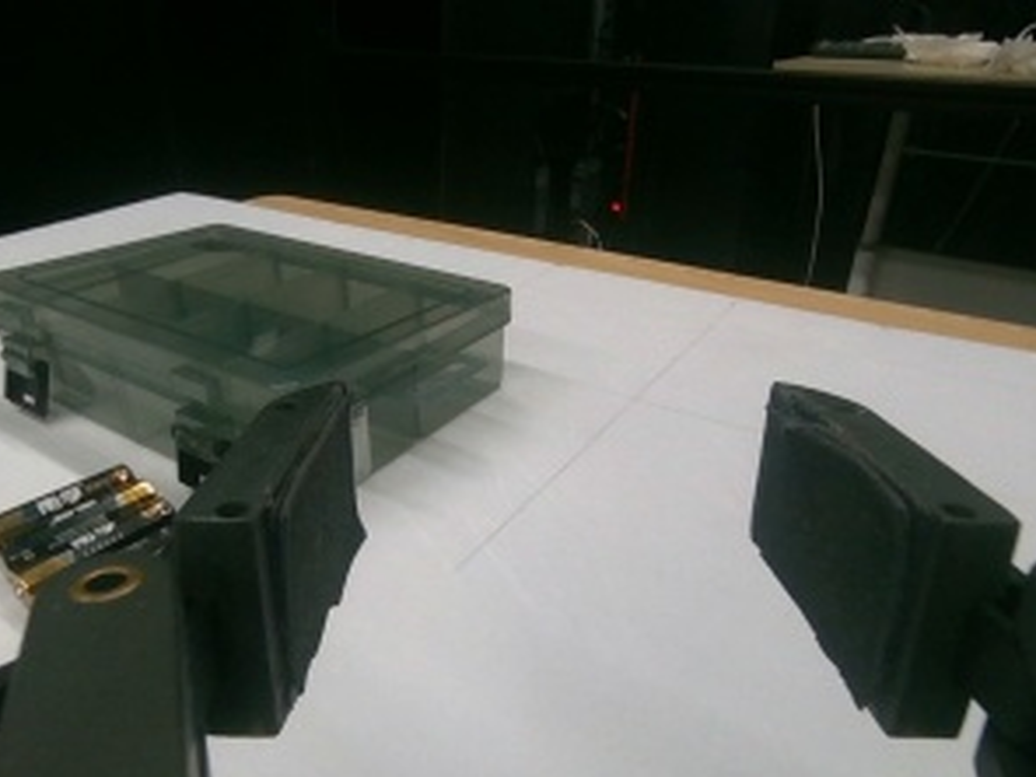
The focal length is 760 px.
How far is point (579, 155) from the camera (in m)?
2.041
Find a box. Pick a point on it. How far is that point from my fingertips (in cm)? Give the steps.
Where the fingertips would meet: at (555, 464), depth ≈ 11.2 cm
Box: at (166, 330), depth ≈ 27.4 cm
Ahead = object depth - fingertip depth = 27.4 - 11.2 = 16.2 cm
Right of the fingertips ≈ -12.8 cm
Down from the fingertips ≈ -3.9 cm
Distance = √(ahead² + right² + down²) = √(16.2² + (-12.8)² + (-3.9)²) = 21.0 cm
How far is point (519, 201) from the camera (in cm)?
172.9
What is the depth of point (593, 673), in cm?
20.2
